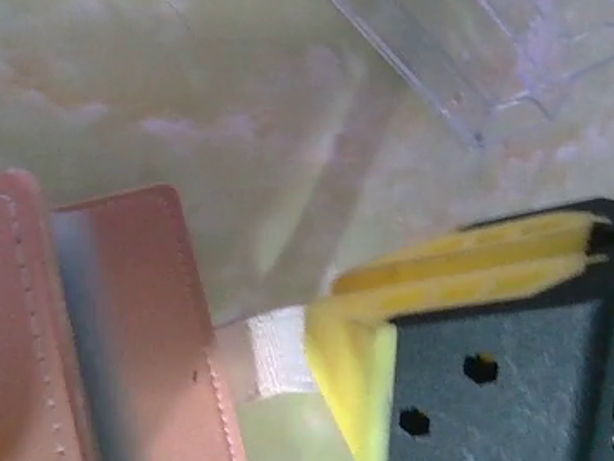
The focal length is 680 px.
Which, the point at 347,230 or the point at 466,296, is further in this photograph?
the point at 347,230

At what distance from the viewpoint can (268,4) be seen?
203 mm

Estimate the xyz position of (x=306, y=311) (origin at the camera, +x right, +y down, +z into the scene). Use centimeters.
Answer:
(0.0, 1.8, 15.3)

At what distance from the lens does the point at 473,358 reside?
118 millimetres

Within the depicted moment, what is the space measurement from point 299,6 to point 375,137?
1.91 inches

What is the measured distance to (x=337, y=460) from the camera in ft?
0.659

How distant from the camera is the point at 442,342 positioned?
0.118 metres

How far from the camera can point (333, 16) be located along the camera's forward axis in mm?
217

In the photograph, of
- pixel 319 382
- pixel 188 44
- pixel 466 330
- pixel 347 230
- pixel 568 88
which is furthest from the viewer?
pixel 568 88

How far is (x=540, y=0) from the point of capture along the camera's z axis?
0.282m

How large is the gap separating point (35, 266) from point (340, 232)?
127mm

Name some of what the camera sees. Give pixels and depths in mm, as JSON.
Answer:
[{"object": "card holder", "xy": [21, 375], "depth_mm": 95}]

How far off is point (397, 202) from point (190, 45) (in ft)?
0.278

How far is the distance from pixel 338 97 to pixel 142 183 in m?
0.074

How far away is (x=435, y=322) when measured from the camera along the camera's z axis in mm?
118

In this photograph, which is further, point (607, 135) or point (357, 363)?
point (607, 135)

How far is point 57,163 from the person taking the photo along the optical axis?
0.161 m

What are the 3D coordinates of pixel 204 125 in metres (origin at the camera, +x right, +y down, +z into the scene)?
(-0.029, -0.029, 0.186)
